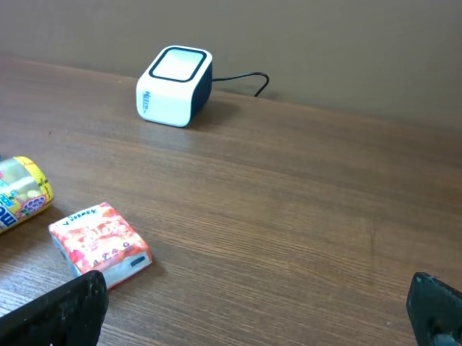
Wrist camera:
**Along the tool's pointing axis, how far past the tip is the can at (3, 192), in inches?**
6.3 inches

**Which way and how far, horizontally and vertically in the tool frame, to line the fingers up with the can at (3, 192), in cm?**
22.0 centimeters to the left / 5.5 centimeters down

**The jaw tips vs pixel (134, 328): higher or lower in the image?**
higher

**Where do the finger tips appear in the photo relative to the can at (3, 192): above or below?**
below

